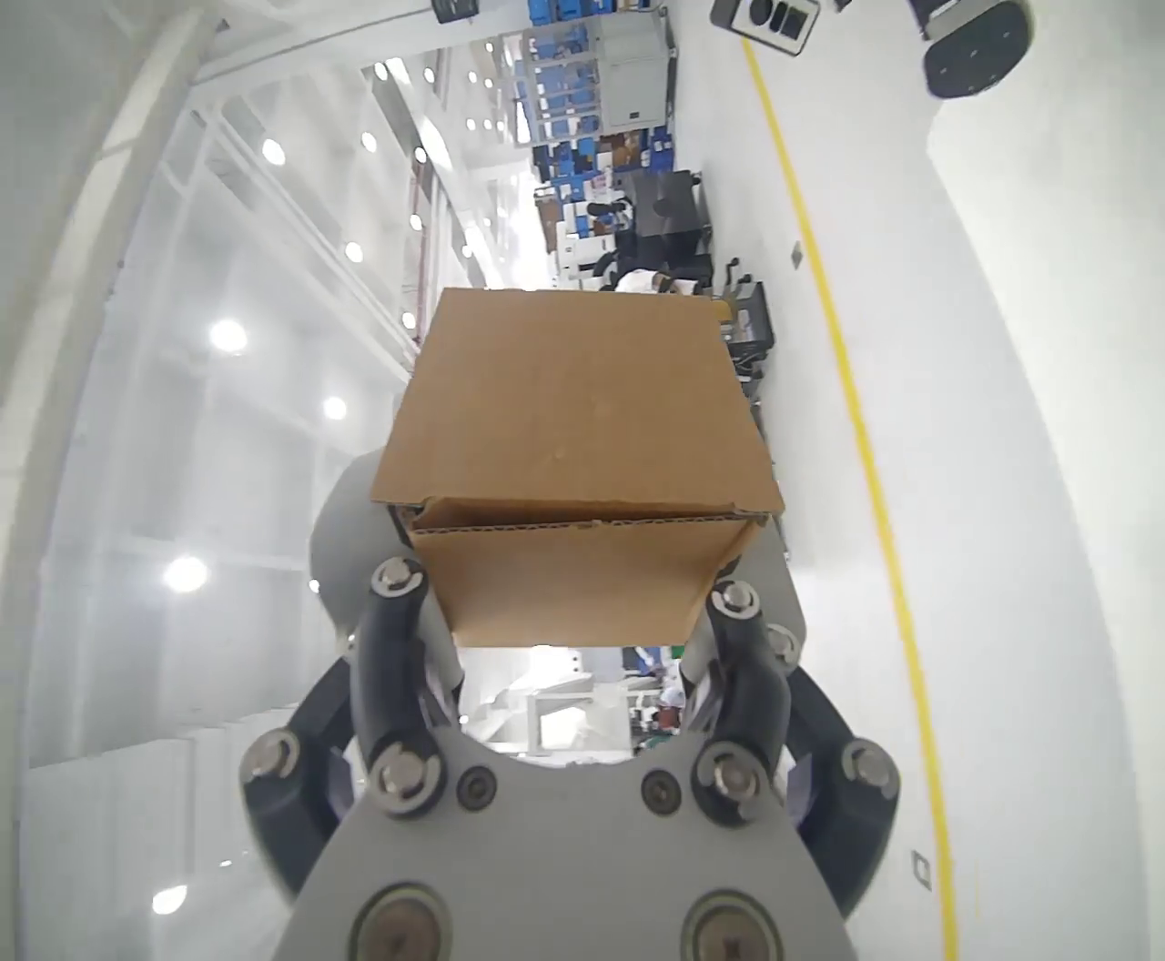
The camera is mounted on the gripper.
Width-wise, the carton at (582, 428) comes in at 8.3 centimetres.
